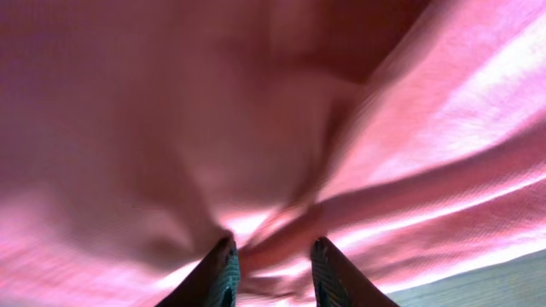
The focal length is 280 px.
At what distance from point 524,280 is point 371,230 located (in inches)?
6.21

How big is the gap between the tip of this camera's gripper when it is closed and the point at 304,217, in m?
0.02

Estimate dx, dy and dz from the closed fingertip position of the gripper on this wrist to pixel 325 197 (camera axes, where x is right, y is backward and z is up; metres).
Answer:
(0.019, -0.003, 0.018)

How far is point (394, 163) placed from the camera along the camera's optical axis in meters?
0.10

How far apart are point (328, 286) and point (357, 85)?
5.6 centimetres

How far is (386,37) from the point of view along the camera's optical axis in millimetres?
68

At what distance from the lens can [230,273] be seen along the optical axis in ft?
0.30

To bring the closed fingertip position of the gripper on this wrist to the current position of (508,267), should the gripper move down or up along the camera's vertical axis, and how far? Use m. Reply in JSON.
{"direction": "down", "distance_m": 0.037}

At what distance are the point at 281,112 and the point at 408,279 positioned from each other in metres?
0.12

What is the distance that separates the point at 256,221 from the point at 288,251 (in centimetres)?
2.2

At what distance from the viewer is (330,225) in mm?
105

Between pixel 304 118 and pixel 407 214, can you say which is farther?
pixel 407 214

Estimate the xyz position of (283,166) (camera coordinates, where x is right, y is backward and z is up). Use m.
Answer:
(0.003, -0.086, -0.004)

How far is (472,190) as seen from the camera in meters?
0.11

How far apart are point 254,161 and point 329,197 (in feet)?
0.11

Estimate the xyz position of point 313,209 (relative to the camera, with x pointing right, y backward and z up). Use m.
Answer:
(0.014, -0.100, -0.020)

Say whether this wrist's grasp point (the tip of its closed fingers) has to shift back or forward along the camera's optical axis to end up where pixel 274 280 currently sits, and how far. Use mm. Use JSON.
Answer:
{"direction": "forward", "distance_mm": 23}

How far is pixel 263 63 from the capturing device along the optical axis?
68 mm

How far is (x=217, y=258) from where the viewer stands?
0.08 metres

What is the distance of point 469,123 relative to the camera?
0.09 m

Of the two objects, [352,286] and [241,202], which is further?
[241,202]

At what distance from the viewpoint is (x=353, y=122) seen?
8.1cm

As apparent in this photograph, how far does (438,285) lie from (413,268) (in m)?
0.05

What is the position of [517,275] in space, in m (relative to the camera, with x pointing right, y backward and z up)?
(0.158, -0.179, -0.079)
